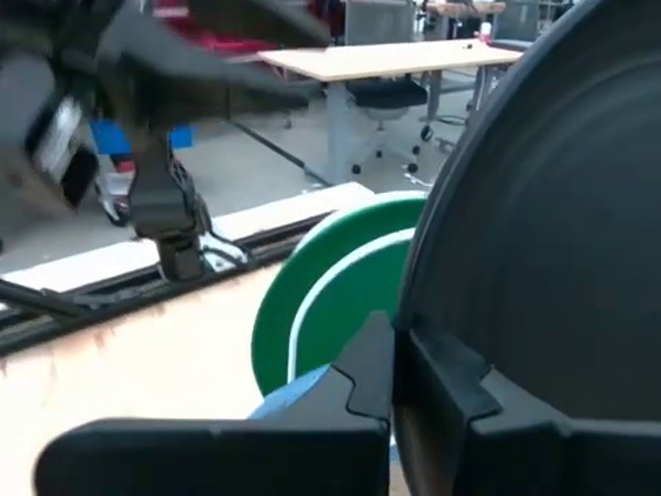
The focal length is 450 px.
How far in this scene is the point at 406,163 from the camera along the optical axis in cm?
313.8

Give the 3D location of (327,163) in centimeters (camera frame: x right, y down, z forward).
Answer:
(-1.9, -59.0, 310.8)

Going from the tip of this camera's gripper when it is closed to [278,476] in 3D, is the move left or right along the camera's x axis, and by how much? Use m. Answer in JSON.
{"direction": "left", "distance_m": 0.021}

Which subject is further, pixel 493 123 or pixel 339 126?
pixel 339 126

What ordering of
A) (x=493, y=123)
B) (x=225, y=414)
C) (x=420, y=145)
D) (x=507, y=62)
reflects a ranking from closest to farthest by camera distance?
(x=493, y=123) → (x=225, y=414) → (x=507, y=62) → (x=420, y=145)

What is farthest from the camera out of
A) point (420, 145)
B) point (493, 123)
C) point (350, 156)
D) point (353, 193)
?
point (420, 145)

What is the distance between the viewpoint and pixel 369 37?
306.2 centimetres

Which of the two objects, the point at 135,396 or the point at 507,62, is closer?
the point at 135,396

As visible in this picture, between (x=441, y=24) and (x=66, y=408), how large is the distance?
11.259 ft

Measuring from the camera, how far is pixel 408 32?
310.5 centimetres

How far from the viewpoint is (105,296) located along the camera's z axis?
580 mm

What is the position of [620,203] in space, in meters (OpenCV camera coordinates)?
(0.083, -0.013, 0.121)

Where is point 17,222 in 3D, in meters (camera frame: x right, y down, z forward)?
(-1.651, -0.135, 2.430)

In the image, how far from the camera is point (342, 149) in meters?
2.72

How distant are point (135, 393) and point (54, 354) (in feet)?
0.42

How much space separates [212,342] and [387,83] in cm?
266.1

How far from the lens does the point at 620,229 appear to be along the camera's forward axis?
0.404 ft

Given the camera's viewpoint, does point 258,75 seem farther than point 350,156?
No

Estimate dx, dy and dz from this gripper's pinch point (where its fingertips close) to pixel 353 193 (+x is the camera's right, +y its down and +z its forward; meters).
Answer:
(0.029, -0.125, 0.762)

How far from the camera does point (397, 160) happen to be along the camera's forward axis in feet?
10.45

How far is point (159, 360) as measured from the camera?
1.688ft

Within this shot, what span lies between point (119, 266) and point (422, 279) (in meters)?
0.65

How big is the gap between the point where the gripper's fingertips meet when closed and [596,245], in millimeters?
65

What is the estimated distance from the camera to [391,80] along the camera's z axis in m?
2.88

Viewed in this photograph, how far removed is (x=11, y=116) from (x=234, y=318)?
17.50 inches

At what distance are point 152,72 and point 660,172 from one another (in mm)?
189

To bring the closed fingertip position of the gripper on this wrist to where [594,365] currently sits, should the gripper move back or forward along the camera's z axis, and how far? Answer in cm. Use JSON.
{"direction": "forward", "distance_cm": 2.5}
